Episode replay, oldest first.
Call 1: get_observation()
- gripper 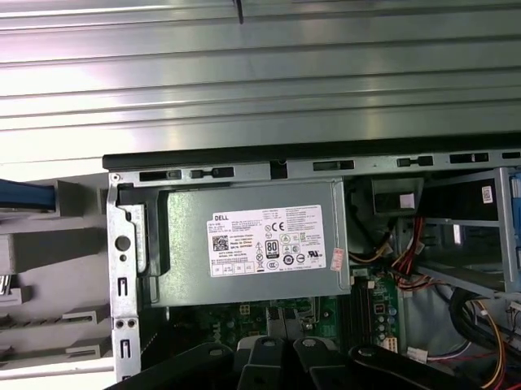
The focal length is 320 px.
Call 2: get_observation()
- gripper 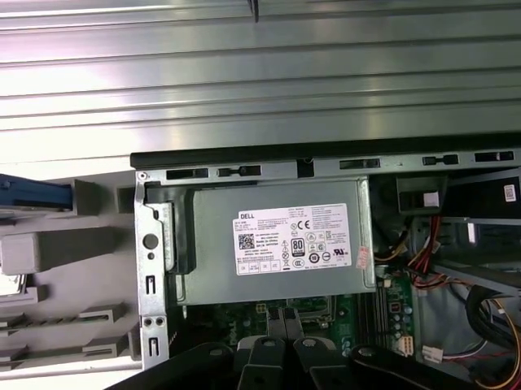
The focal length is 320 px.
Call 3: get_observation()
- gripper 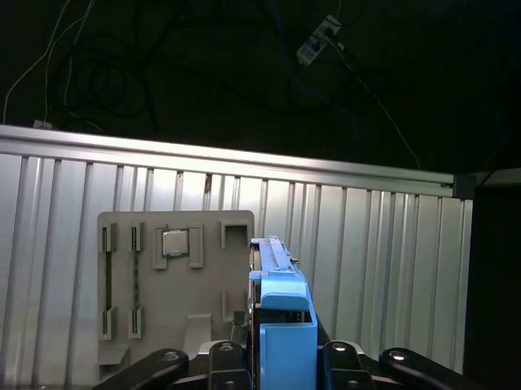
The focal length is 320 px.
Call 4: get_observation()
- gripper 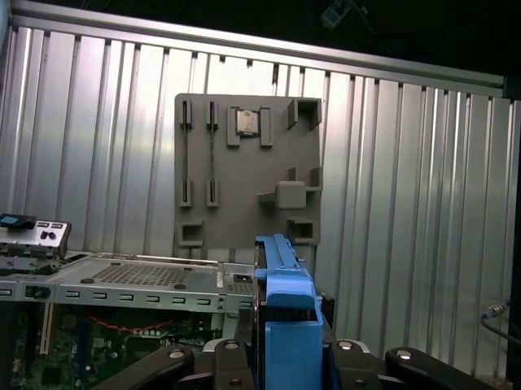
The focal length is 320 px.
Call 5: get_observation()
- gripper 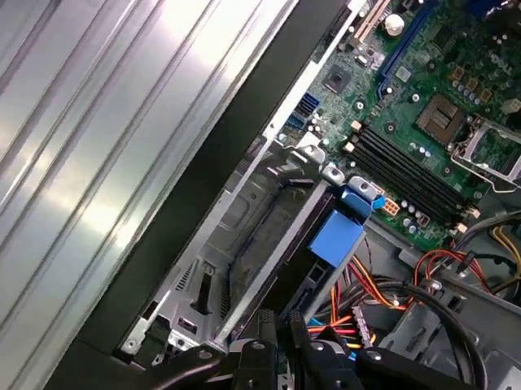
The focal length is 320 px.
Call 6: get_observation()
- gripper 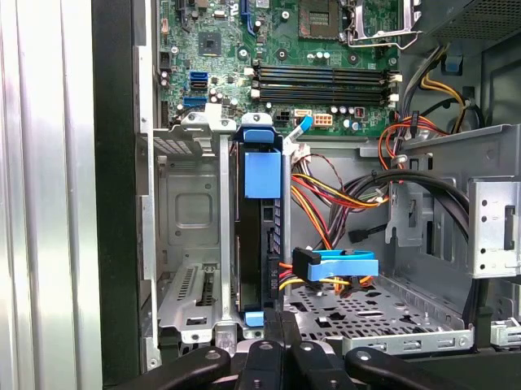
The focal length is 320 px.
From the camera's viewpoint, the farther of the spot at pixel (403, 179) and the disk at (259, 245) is the spot at pixel (403, 179).
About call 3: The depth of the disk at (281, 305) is 117 millimetres.
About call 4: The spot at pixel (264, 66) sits 470 millimetres from the camera.
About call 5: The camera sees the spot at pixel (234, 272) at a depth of 283 millimetres.
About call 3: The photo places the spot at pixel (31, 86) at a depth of 1185 millimetres.
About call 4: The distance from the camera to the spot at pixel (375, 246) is 484 millimetres.
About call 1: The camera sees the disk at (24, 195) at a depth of 286 millimetres.
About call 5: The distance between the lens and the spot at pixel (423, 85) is 317 millimetres.
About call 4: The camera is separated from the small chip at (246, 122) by 448 millimetres.
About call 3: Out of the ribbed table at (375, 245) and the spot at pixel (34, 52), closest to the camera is the ribbed table at (375, 245).
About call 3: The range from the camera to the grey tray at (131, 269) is 421 millimetres.
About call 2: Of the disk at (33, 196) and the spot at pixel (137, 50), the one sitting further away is the spot at pixel (137, 50).
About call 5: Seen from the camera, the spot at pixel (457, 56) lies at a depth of 318 millimetres.
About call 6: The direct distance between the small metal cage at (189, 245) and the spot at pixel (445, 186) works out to 239 millimetres.
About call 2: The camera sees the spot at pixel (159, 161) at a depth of 204 millimetres.
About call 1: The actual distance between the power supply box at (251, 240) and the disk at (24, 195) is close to 220 millimetres.
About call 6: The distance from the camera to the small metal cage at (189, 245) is 330 millimetres.
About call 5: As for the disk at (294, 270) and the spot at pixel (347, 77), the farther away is the spot at pixel (347, 77).
